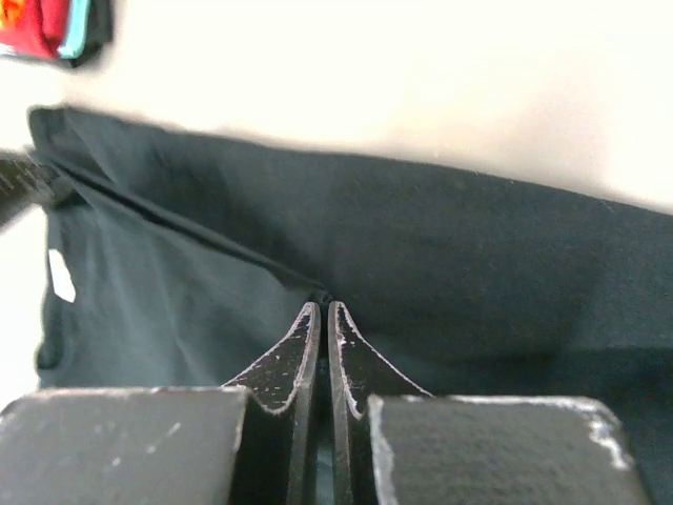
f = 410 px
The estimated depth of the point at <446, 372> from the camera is 129 mm.
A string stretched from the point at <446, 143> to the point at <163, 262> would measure 149 mm.
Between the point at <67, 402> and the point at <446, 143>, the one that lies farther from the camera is the point at <446, 143>.
